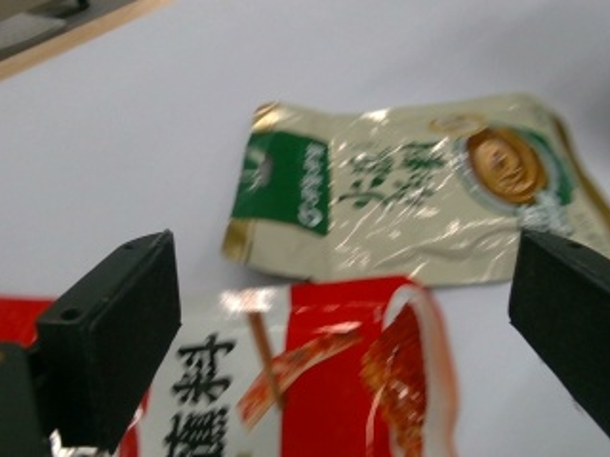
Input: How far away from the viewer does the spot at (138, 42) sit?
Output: Roughly 35.4 cm
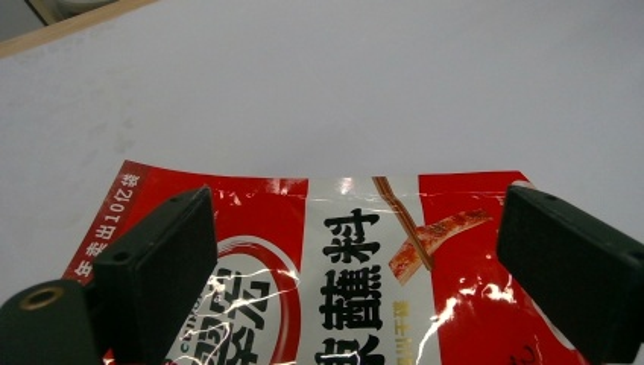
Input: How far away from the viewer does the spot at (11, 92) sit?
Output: Roughly 26.3 cm
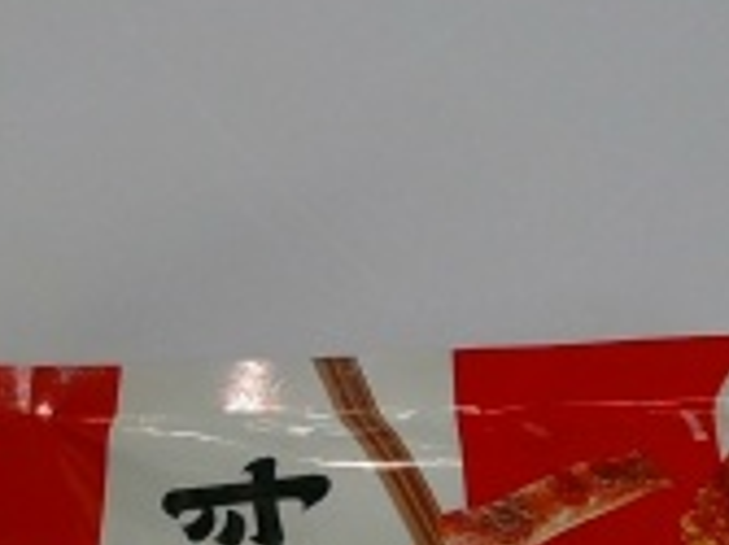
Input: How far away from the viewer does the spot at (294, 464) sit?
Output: Roughly 14.8 cm
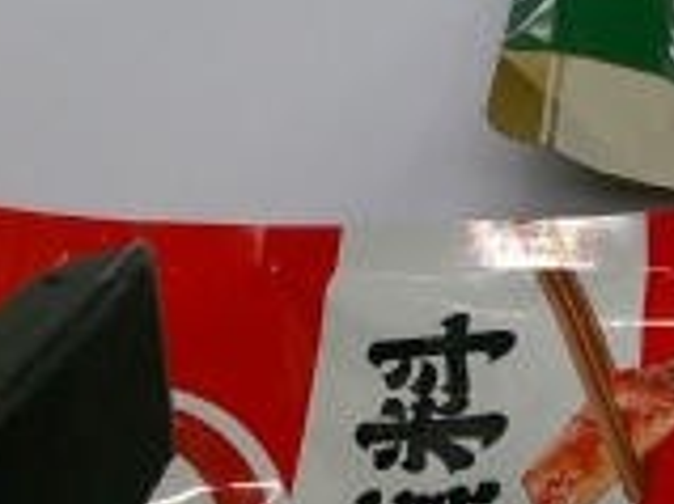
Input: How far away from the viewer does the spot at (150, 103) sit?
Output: Roughly 22.6 cm
